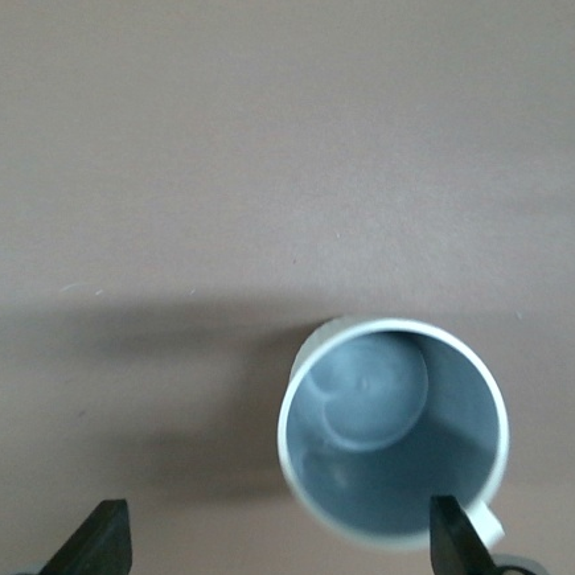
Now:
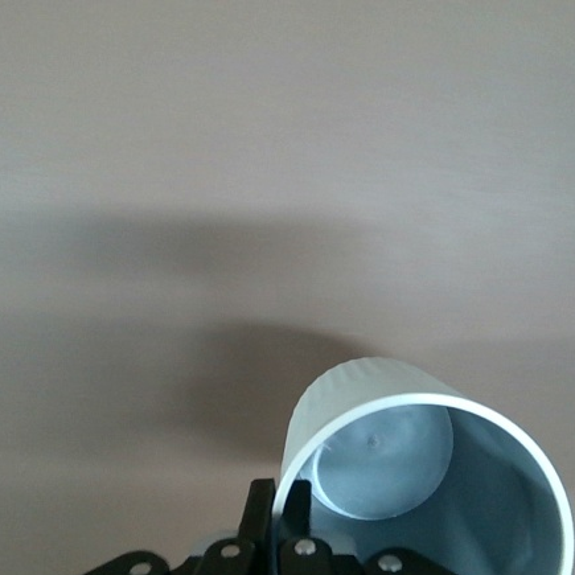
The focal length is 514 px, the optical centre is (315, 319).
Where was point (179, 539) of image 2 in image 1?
out of view
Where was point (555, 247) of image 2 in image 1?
[302, 176]
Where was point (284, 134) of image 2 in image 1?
[11, 91]
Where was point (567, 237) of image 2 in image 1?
[312, 164]
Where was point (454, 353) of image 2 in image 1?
[217, 297]
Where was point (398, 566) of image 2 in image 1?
on the gripper
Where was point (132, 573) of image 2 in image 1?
on the gripper
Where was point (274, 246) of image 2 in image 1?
[16, 206]
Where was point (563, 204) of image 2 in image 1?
[302, 132]
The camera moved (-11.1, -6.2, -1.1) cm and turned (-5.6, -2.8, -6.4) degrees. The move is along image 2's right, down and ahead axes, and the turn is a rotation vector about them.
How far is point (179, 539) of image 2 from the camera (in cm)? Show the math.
Match in image 1: out of view, so can't triangulate
Depth by eye ≈ 30.6 cm
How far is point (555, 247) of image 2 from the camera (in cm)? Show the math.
Match in image 1: (302, 176)
Lens distortion: small
Corrected for the turn = (302, 176) rotated by (5.6, 2.8, 6.4) degrees = (347, 121)
Parallax in x = 347 - 555 = -208 px
Pixels from centre = 347 - 315 = 32 px
Depth = (focal length · move right - pixels from centre · move ahead) / parallax = (514 · (-11.1) - 32 · (-1.1)) / (-208) = (-5705.4 - (-35.2)) / (-208) = -5670.2 / (-208) = 27.3 cm
